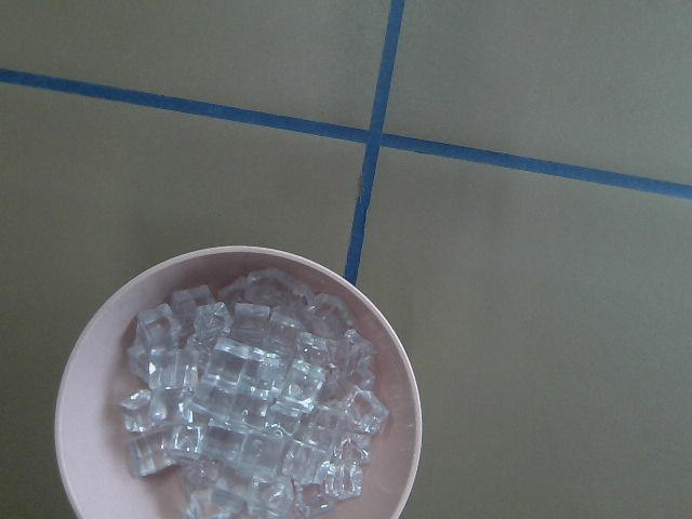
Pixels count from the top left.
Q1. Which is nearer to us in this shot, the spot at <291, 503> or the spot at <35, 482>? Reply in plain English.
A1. The spot at <291, 503>, it seems.

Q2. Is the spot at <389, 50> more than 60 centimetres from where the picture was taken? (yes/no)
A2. no

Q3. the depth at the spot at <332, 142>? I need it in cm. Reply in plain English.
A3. That's 37.5 centimetres.

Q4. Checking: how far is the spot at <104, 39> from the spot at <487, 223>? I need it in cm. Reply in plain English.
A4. Close to 31.9 centimetres.

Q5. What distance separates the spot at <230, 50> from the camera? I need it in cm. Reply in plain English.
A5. Roughly 37.5 centimetres.

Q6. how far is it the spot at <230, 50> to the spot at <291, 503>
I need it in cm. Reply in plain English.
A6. It's about 32.2 centimetres.

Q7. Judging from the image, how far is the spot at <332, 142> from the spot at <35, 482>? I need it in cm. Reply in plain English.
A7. Best guess: 33.5 centimetres.

